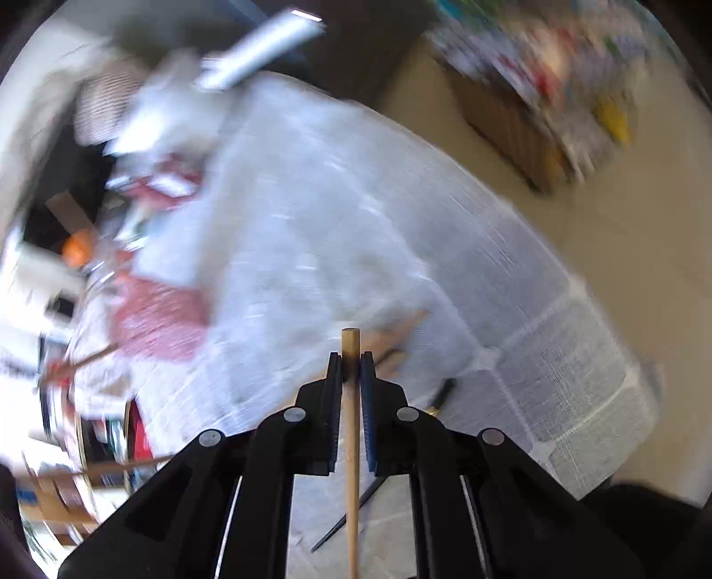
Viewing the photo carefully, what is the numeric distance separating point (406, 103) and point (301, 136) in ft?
1.708

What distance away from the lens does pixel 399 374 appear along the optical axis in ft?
0.557

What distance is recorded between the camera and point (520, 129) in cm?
29.0

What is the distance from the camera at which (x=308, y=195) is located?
9.87 inches

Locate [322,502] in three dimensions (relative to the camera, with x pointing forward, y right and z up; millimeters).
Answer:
(171, -22, -165)

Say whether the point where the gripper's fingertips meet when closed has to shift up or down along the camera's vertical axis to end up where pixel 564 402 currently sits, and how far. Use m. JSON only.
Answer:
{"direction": "down", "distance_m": 0.026}

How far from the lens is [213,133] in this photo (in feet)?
1.203

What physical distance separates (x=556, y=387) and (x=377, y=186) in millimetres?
195

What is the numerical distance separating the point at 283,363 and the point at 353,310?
0.256 feet

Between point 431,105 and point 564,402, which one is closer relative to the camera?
point 564,402

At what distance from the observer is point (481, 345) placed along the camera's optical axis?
14.7cm

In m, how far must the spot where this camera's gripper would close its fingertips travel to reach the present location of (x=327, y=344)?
0.077

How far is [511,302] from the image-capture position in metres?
0.143

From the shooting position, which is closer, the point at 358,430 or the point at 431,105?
the point at 358,430

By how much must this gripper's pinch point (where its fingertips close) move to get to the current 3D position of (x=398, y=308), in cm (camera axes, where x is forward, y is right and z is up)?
(5.1, 3.1, 2.7)

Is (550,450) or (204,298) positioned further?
(204,298)

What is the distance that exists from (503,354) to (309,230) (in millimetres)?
186

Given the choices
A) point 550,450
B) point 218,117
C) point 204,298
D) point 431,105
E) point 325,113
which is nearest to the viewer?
point 550,450

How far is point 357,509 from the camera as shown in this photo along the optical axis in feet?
0.414

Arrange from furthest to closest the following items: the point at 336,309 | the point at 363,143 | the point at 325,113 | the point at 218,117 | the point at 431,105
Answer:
the point at 431,105 → the point at 218,117 → the point at 325,113 → the point at 363,143 → the point at 336,309

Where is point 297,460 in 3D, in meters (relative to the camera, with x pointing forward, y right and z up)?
(0.067, -0.015, -0.047)

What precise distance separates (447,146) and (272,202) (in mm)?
462

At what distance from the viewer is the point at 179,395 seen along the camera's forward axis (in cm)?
30.3

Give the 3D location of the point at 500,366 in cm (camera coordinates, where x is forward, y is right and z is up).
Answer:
(13.9, 8.7, -4.2)

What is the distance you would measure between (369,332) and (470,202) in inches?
4.54

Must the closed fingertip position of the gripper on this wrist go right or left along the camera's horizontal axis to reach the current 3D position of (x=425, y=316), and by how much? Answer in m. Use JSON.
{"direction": "right", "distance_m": 0.046}

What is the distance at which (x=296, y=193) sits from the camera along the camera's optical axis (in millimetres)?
261
